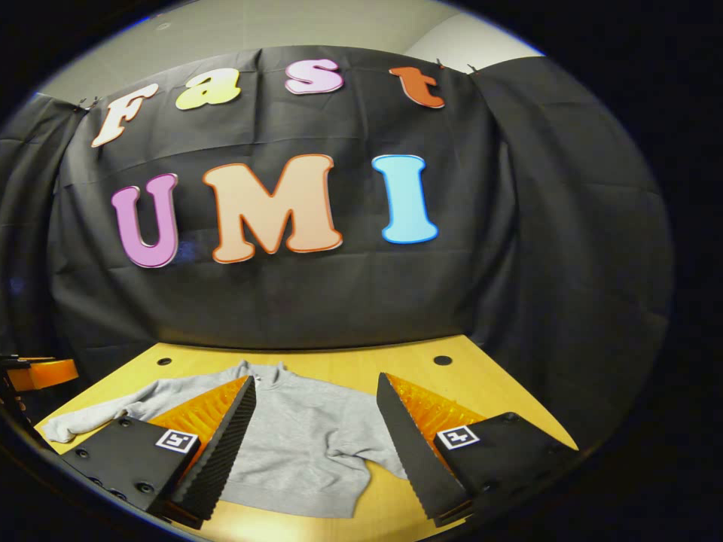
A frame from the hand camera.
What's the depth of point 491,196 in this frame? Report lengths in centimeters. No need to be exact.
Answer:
around 77 cm
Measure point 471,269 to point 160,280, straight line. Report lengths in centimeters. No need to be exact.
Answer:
around 100 cm
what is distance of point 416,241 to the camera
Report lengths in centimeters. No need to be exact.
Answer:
around 71 cm
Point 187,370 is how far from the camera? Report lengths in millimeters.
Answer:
around 505 mm
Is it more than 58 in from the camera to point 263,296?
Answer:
no
